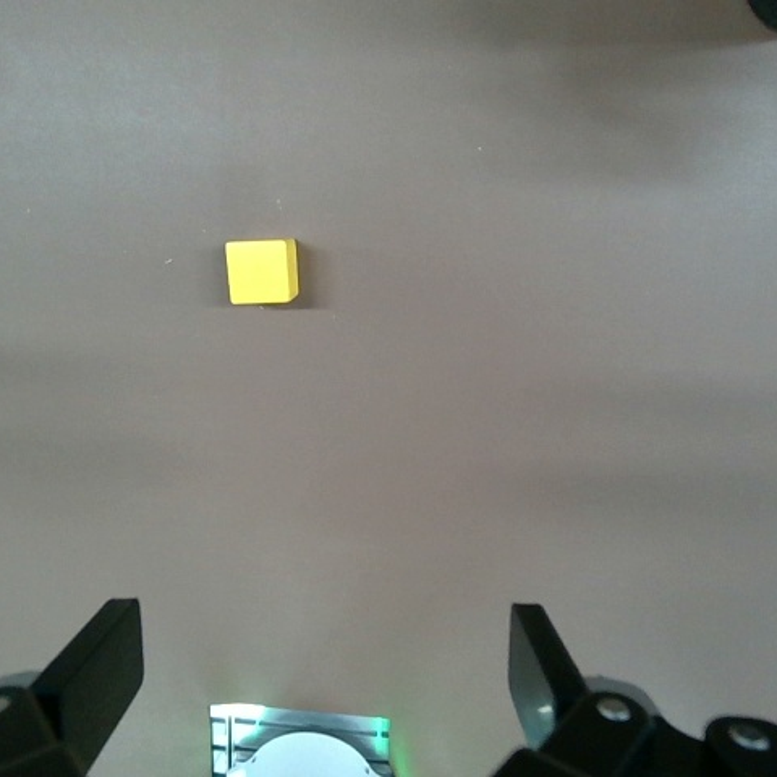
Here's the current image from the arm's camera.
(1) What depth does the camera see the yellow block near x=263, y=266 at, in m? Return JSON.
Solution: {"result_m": 0.504}
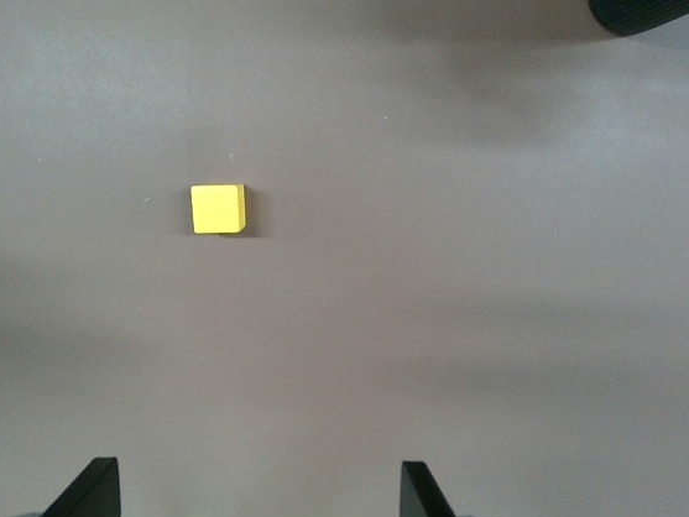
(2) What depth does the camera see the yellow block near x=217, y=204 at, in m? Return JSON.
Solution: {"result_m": 0.506}
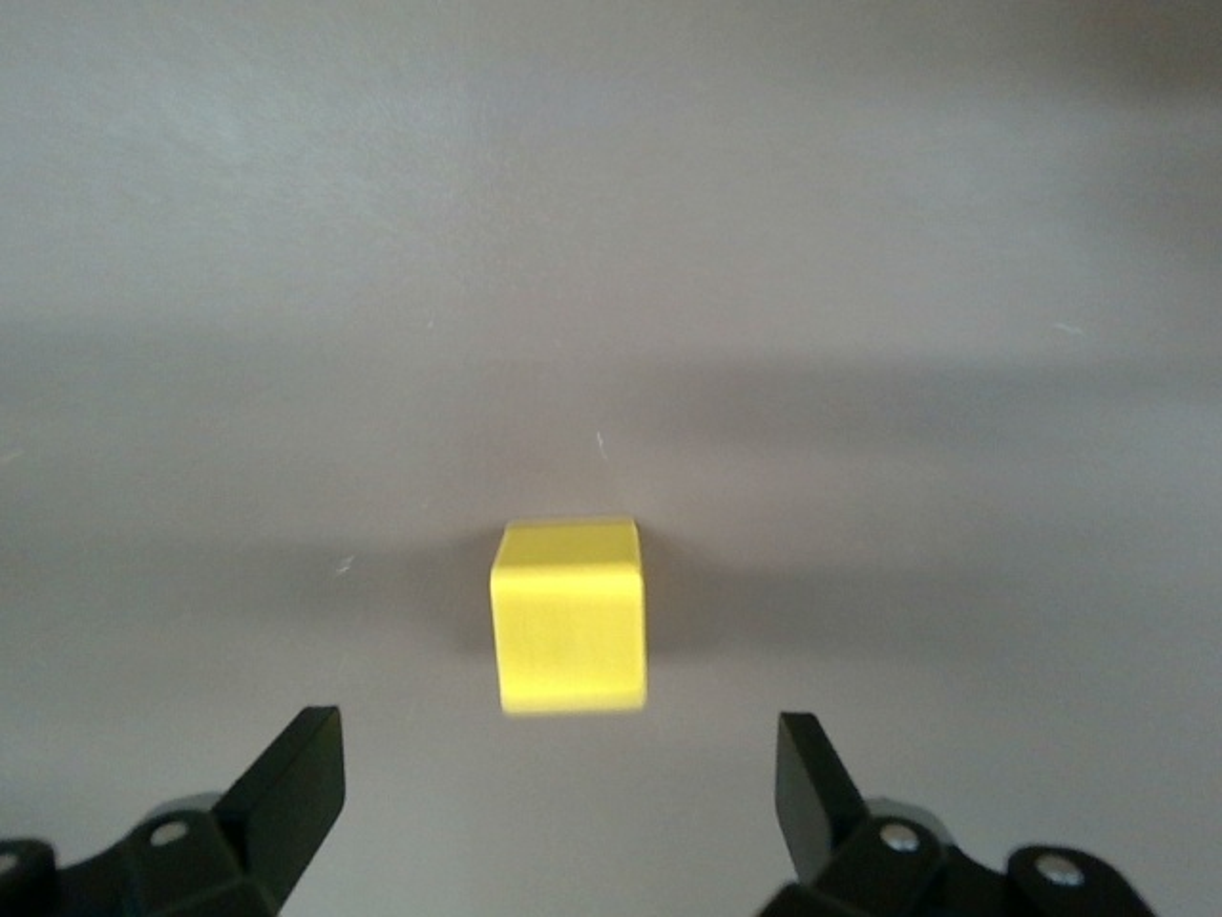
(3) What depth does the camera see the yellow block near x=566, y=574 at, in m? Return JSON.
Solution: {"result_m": 0.244}
